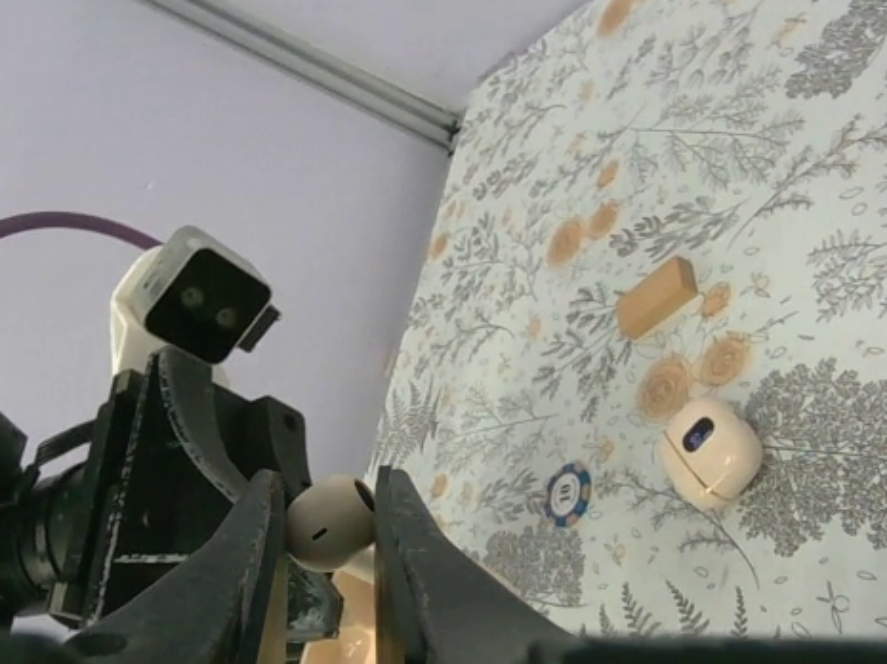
<question>How wide is the charging case, for grasping purposes in mm?</question>
<answer>I'd say 47 millimeters.</answer>
<question>What's the as-the-crow-flies distance from the earbud seen at 330,512 to the charging case seen at 706,445 in mm?</question>
<answer>It's about 299 millimeters.</answer>
<question>Which is farther away in this picture, the charging case or the earbud?</question>
<answer>That's the charging case.</answer>
